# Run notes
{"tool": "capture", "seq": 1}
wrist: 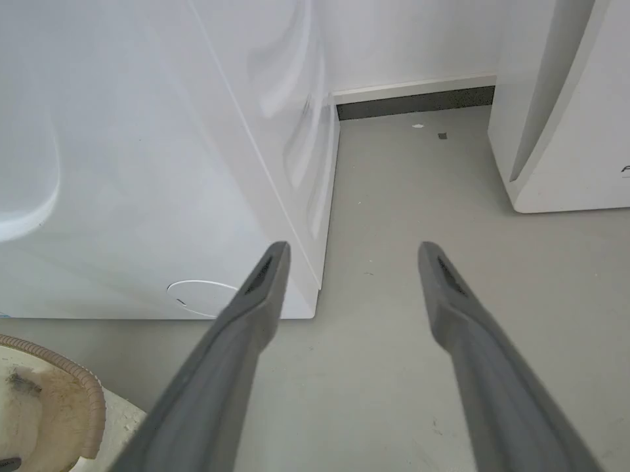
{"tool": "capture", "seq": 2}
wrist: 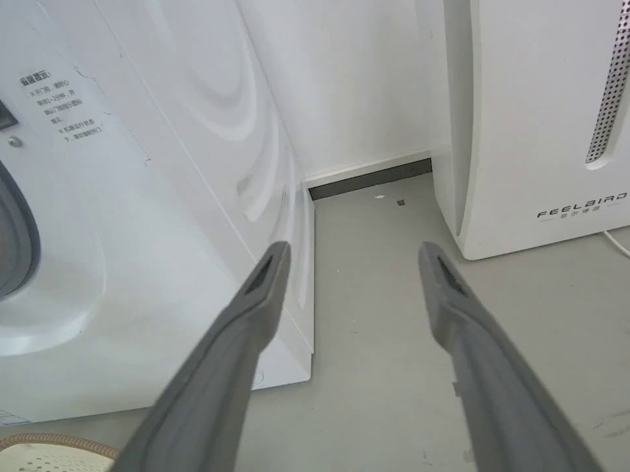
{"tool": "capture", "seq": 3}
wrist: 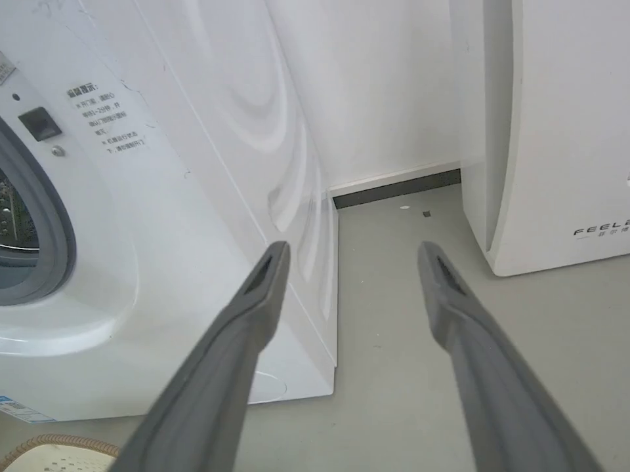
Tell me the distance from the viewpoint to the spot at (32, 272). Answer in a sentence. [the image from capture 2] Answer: The depth of the spot at (32, 272) is 365 mm.
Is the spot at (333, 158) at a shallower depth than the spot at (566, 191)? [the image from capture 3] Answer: No
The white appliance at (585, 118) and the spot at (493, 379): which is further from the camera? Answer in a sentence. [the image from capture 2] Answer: For the white appliance at (585, 118) versus the spot at (493, 379), the deeper object is the white appliance at (585, 118).
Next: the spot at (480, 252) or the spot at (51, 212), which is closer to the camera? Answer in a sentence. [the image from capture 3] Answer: Of the spot at (480, 252) and the spot at (51, 212), the camera is closer to the spot at (51, 212).
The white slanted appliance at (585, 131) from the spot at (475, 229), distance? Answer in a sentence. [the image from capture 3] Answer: As the crow flies, the white slanted appliance at (585, 131) to the spot at (475, 229) is 272 mm.
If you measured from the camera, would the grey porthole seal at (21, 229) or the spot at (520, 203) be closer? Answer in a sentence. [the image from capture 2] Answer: Of the grey porthole seal at (21, 229) and the spot at (520, 203), the one in front from the camera's view is the grey porthole seal at (21, 229).
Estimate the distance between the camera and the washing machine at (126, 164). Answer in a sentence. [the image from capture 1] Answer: The camera depth at the washing machine at (126, 164) is 241 mm.
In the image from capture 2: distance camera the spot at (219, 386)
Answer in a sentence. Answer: From the lens, the spot at (219, 386) is about 66 mm away.
